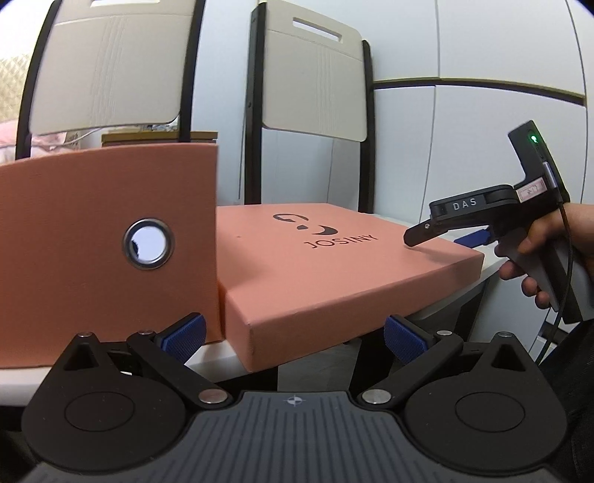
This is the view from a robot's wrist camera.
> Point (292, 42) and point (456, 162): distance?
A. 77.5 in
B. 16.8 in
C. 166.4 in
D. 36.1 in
B. 16.8 in
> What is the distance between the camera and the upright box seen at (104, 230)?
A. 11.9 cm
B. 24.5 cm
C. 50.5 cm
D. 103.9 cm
A. 11.9 cm
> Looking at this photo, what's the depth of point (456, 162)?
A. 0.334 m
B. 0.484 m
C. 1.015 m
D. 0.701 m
B. 0.484 m
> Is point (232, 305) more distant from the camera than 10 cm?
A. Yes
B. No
A. Yes
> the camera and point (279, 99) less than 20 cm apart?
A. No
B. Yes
A. No
